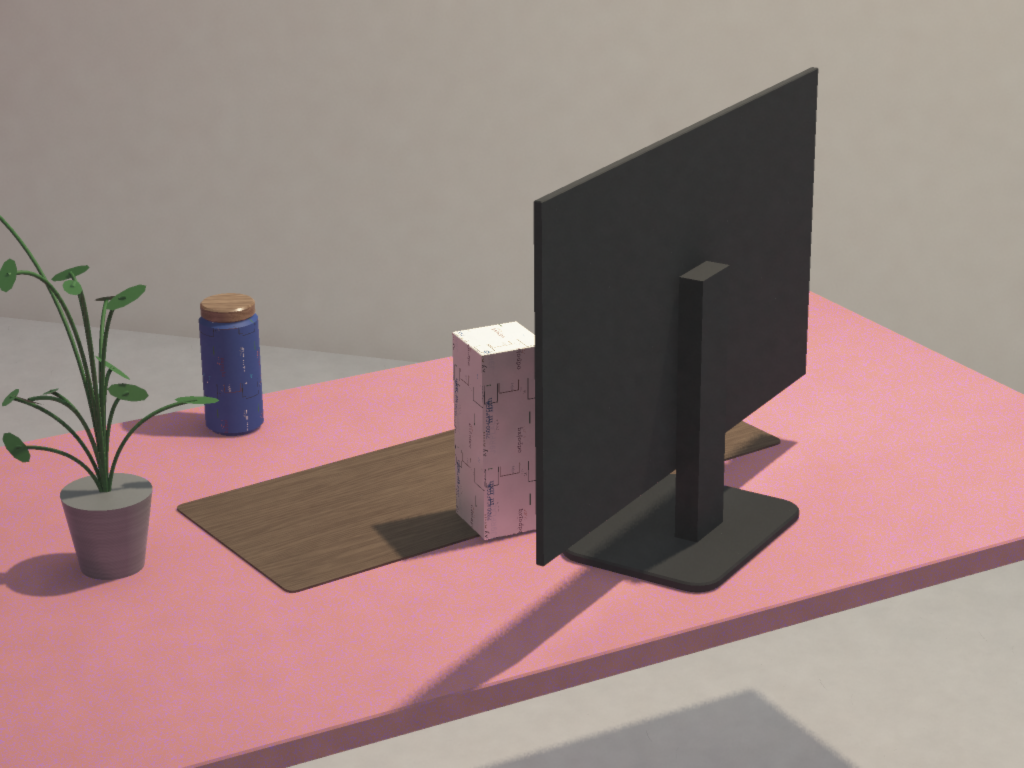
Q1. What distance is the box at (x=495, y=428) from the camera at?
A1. roughly 2.15 metres

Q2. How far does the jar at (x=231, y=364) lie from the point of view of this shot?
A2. roughly 2.42 metres

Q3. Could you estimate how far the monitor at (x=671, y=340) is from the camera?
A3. roughly 2.09 metres

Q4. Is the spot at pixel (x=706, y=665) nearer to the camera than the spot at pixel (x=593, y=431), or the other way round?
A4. the spot at pixel (x=593, y=431)

